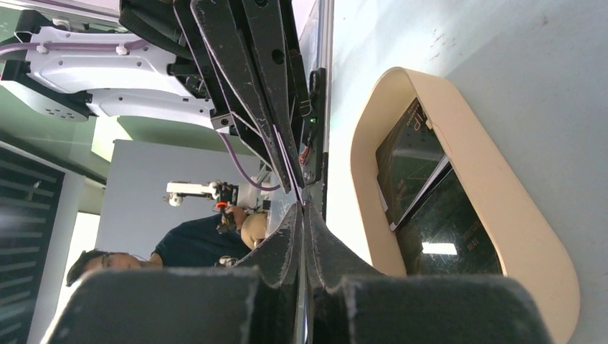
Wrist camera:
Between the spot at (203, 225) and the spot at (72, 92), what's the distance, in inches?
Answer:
41.1 inches
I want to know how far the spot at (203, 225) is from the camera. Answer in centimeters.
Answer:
135.6 centimeters from the camera.
